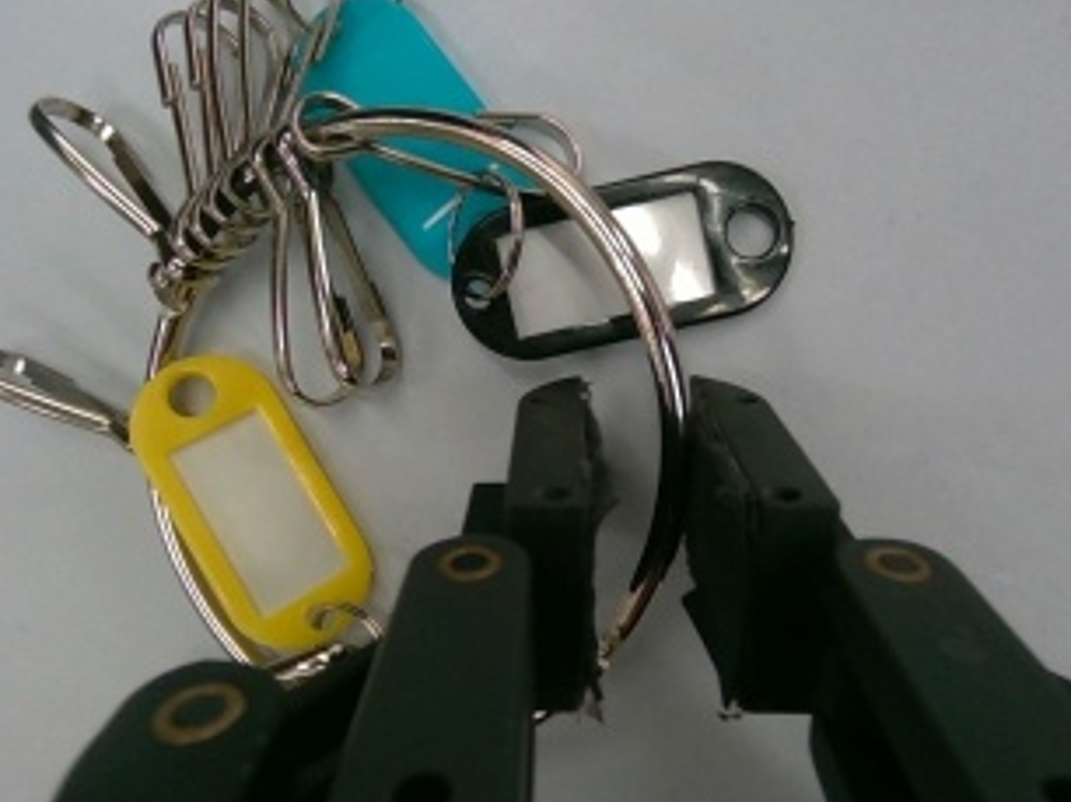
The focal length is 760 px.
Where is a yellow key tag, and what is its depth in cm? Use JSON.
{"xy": [271, 541], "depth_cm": 11.5}
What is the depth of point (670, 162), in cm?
11.1
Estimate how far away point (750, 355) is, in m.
0.11
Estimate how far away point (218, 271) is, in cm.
11.4
